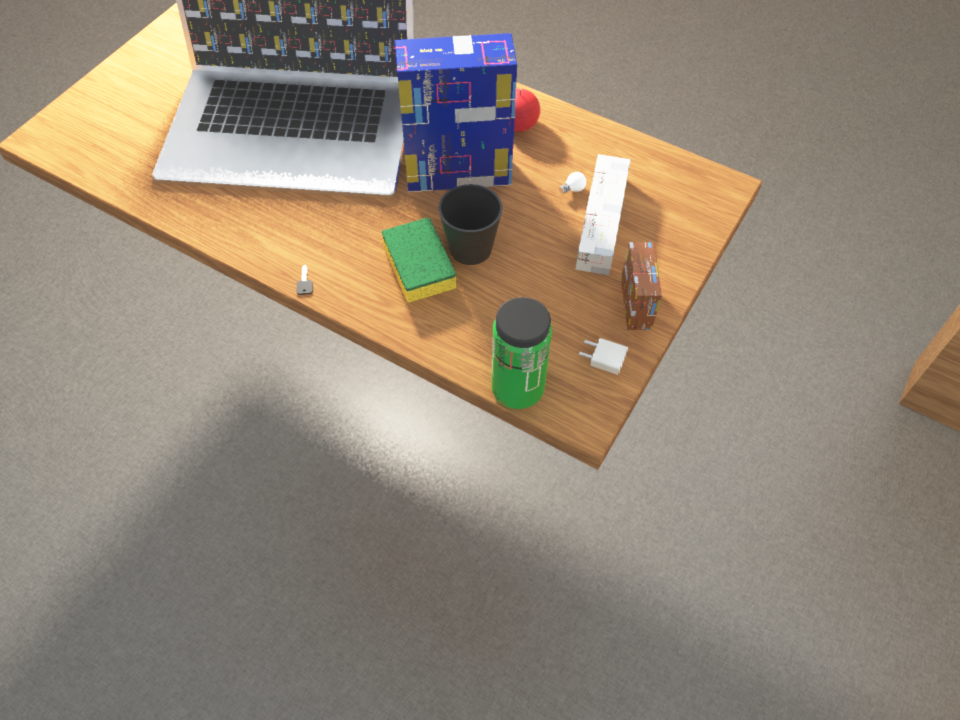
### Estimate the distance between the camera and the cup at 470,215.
That's 118.2 centimeters.

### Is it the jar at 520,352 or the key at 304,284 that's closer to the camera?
The jar is in front.

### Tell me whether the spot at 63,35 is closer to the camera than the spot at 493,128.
No.

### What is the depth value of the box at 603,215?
About 117.5 centimeters.

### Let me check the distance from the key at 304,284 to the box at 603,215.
Straight line: 40.4 centimeters.

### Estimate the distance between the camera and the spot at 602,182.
Maybe 120.7 centimeters.

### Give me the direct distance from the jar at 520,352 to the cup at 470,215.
It's about 30.0 centimeters.

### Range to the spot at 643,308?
Approximately 108.3 centimeters.

